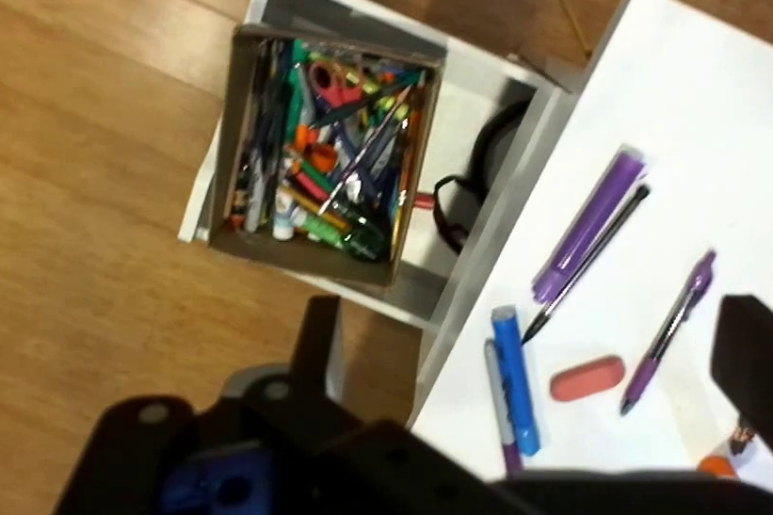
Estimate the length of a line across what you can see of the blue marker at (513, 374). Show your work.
Actual size: about 12.2 cm
Opposite edges: (501, 306), (528, 455)
Size in pixels = sqrt((528 - 501)^2 + (455 - 306)^2) = 151 px
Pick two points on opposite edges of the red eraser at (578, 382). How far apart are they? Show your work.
Actual size: about 5.9 cm
Opposite edges: (550, 392), (625, 366)
Size in pixels = sqrt((625 - 550)^2 + (392 - 366)^2) = 79 px
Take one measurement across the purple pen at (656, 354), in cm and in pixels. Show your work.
Actual size: about 14.4 cm
Opposite edges: (622, 415), (715, 252)
Size in pixels = sqrt((715 - 622)^2 + (415 - 252)^2) = 188 px
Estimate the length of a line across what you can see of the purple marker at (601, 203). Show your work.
Actual size: about 12.6 cm
Opposite edges: (539, 302), (636, 150)
Size in pixels = sqrt((636 - 539)^2 + (302 - 150)^2) = 180 px
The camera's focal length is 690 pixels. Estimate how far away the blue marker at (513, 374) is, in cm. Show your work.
Distance from the camera = focal length * actual size / size in pixels = 690 * 12.2 / 151 = 55.7 cm
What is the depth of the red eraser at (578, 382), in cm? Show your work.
Distance from the camera = focal length * actual size / size in pixels = 690 * 5.9 / 79 = 51.5 cm
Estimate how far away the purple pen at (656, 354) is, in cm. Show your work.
Distance from the camera = focal length * actual size / size in pixels = 690 * 14.4 / 188 = 52.9 cm
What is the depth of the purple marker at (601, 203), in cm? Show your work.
Distance from the camera = focal length * actual size / size in pixels = 690 * 12.6 / 180 = 48.3 cm
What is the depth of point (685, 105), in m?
0.47
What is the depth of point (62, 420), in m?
1.46
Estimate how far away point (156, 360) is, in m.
1.40
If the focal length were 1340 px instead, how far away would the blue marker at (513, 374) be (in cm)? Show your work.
Distance from the camera = focal length * actual size / size in pixels = 1340 * 12.2 / 151 = 108.3 cm
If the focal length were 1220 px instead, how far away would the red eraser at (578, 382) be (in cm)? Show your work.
Distance from the camera = focal length * actual size / size in pixels = 1220 * 5.9 / 79 = 91.1 cm
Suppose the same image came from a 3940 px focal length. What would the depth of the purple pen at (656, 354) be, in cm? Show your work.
Distance from the camera = focal length * actual size / size in pixels = 3940 * 14.4 / 188 = 301.8 cm
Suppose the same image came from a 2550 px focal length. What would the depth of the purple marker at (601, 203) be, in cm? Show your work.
Distance from the camera = focal length * actual size / size in pixels = 2550 * 12.6 / 180 = 178.5 cm
